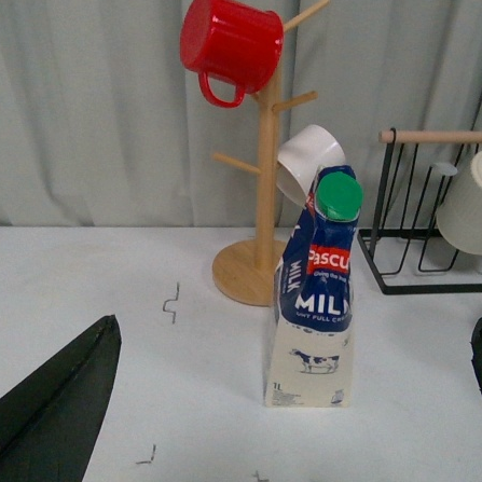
- I'm curious how wide the red mug is. In inches, please. Round it.
- 4 inches.
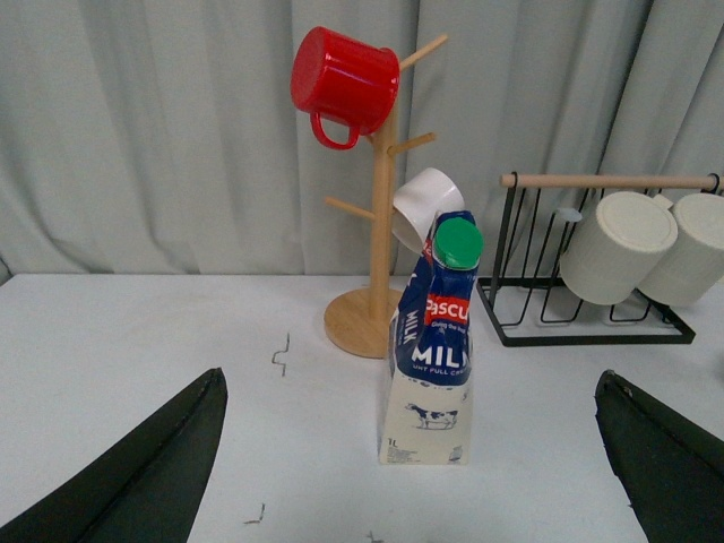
- I'm curious how wide the cup near (619, 242) is. In inches, please. Round it.
- 3 inches.
